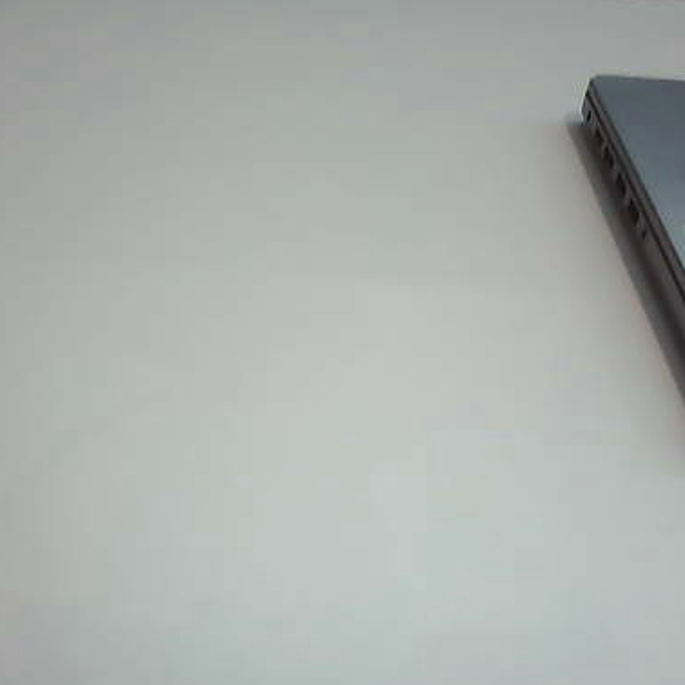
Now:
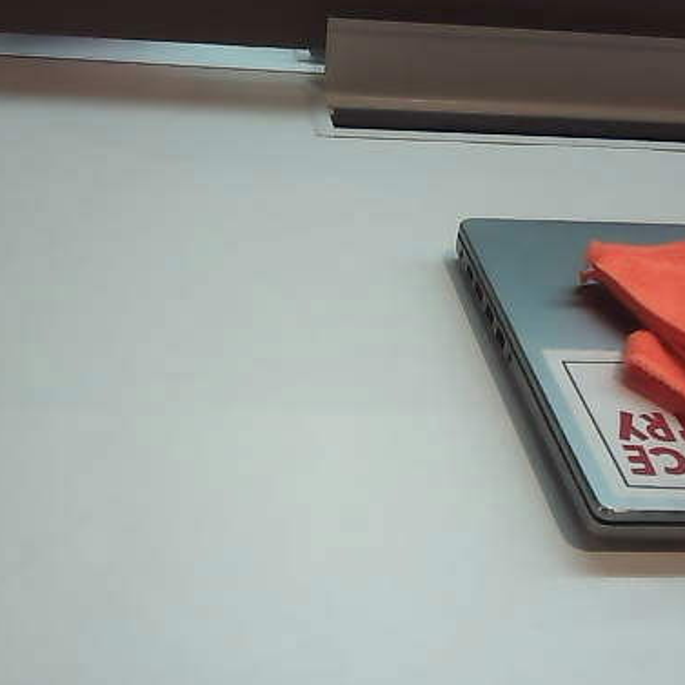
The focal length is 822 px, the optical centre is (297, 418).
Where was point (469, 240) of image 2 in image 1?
[600, 100]
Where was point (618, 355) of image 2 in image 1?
out of view
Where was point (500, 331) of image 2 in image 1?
[634, 204]
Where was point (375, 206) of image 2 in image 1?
[490, 62]
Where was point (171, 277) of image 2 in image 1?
[267, 134]
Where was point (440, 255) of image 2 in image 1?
[562, 117]
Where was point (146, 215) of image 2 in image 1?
[239, 66]
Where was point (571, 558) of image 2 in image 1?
out of view
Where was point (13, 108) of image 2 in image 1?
out of view
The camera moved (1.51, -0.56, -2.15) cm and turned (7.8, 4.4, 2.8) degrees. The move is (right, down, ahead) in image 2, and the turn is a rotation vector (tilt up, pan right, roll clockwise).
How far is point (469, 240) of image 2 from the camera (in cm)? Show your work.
In image 1: (600, 100)
Lens distortion: small
Without the rotation = (600, 100) rotated by (-7.8, -4.4, -2.8) degrees = (507, 217)
Disparity in x = 507 - 469 = 38 px
Pixels from centre = 507 - 297 = 210 px
Depth = (focal length × move right - pixels from centre × move ahead) / disparity = (822 × 1.51 - 210 × (-2.15)) / 38 = (1241.22 - (-451.5)) / 38 = 1692.72 / 38 = 44.5 cm
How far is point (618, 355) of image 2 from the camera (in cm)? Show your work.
In image 1: out of view, so can't triangulate
Estimated depth ≈ 35.6 cm
